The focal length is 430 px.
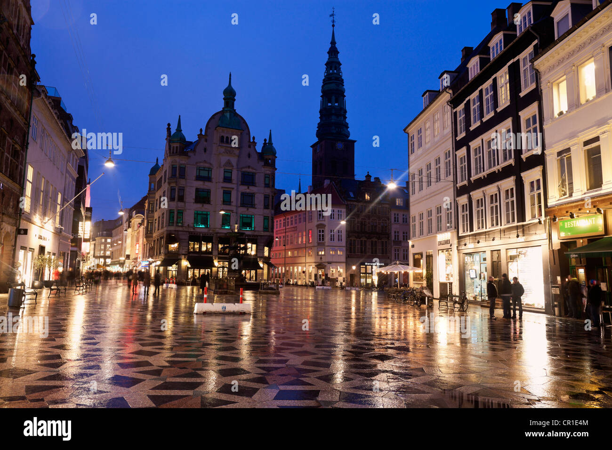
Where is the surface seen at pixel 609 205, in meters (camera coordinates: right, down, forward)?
(12.27, -0.77, 17.52)

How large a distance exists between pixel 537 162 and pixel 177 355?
69.0 ft

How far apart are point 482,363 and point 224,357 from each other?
5.30 metres

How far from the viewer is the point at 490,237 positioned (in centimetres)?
2734

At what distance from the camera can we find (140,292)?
3844cm

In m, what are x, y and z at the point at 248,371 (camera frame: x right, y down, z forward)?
(-1.02, 2.61, 7.72)

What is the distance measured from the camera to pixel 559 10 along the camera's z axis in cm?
2122

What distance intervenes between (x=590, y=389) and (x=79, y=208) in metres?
60.1

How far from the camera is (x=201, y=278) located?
45.8 metres

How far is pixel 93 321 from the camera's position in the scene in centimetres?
1499

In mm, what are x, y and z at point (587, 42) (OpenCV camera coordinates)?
(12378, -8028, 19062)

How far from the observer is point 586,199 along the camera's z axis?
1862 cm

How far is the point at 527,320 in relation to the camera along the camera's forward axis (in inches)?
743

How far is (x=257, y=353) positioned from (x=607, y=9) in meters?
19.4

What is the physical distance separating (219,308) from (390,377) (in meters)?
12.5

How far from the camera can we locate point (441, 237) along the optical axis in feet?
111

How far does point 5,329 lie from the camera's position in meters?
12.2

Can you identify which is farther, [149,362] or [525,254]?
[525,254]

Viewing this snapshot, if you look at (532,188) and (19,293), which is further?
(532,188)

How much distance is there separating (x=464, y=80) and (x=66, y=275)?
126ft
